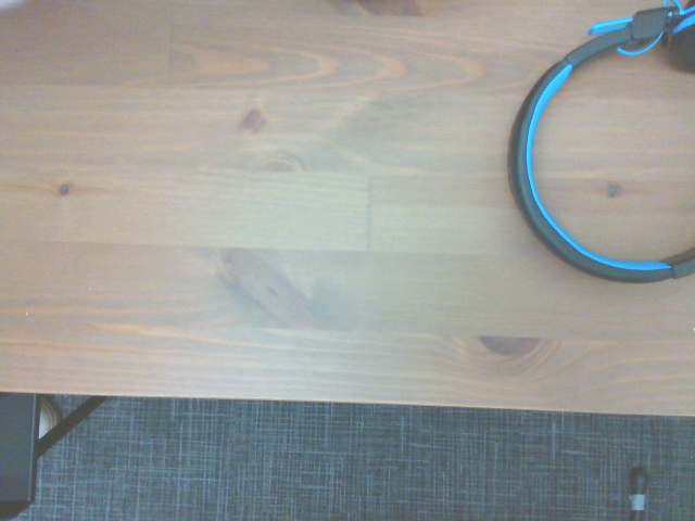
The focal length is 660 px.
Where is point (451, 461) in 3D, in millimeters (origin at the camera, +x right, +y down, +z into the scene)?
(171, 329, 1087)

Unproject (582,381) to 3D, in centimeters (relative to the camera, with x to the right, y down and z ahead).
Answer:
(13.1, 6.6, 36.7)

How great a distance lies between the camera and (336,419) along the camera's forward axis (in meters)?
1.097

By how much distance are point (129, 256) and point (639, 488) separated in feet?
3.273

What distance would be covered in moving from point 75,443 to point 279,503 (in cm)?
36.7

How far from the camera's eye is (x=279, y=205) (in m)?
0.375

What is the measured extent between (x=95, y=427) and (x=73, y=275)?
0.854 meters

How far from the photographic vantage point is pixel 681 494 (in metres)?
1.076

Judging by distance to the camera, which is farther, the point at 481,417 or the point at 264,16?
the point at 481,417

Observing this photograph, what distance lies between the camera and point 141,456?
1.129 metres

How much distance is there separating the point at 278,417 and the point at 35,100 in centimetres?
80.5

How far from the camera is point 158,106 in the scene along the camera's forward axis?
37.9cm

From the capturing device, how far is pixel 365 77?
0.376 meters

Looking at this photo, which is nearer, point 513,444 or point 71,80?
point 71,80

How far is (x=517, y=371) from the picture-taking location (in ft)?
1.208

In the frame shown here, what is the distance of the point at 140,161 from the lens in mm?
379

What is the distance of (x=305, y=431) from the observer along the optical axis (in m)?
1.099

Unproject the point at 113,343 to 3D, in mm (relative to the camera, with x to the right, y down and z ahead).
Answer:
(-133, 46, 376)

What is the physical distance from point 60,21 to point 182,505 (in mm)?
922

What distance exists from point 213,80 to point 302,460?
33.06 inches

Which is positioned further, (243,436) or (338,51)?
(243,436)
